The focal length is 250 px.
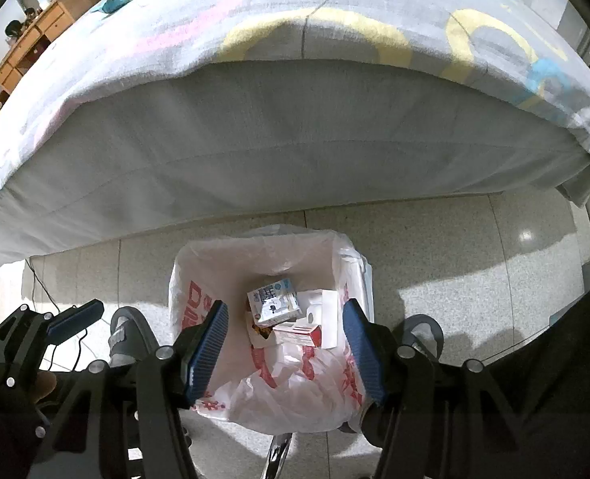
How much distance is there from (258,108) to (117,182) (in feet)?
0.51

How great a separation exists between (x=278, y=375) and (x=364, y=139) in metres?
0.37

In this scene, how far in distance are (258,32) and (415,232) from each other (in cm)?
49.9

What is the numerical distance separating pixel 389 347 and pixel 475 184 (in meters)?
0.32

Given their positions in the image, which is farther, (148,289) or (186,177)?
(148,289)

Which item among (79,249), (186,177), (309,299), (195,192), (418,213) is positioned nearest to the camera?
(186,177)

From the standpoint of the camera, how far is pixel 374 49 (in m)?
0.08

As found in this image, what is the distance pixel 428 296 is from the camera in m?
0.45

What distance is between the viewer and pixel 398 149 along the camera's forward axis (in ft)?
0.66

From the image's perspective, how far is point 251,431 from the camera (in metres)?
0.40

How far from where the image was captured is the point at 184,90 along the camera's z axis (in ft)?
0.37

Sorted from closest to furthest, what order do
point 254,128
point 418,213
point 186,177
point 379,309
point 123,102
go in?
1. point 123,102
2. point 254,128
3. point 186,177
4. point 379,309
5. point 418,213

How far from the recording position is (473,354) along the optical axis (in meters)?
0.40

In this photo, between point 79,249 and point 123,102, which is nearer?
point 123,102

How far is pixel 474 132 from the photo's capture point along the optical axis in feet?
0.55

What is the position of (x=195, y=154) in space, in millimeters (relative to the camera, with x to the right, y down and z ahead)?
(-78, -68, 178)

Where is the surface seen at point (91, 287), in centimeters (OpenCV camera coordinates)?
(-58.3, 13.5, 52.2)

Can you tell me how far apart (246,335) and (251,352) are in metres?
0.03

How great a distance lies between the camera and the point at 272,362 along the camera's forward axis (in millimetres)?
417

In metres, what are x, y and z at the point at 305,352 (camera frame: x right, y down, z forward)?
(0.018, 0.196, 0.400)

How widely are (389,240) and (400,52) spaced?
439 millimetres

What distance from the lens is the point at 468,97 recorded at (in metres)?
0.12
